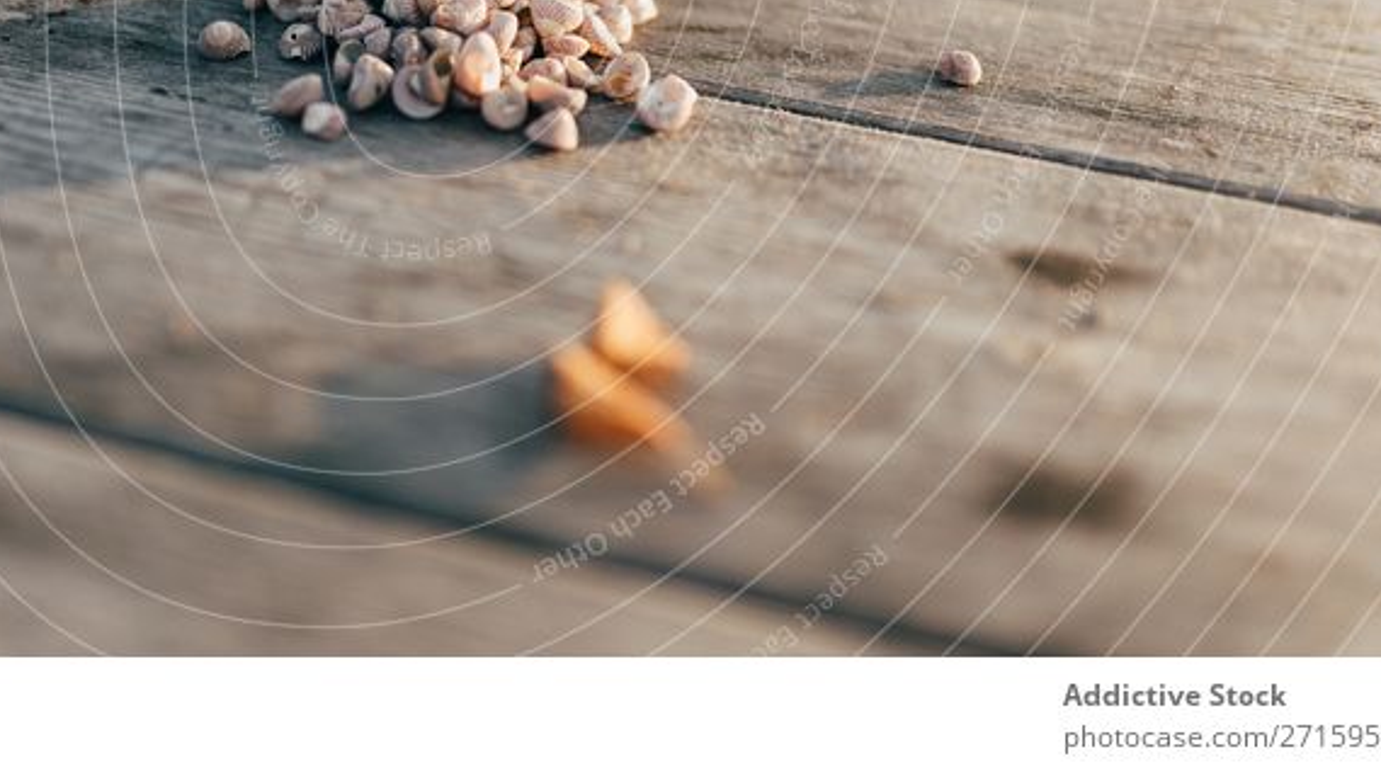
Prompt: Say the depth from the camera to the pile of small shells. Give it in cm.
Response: about 71.0 centimetres

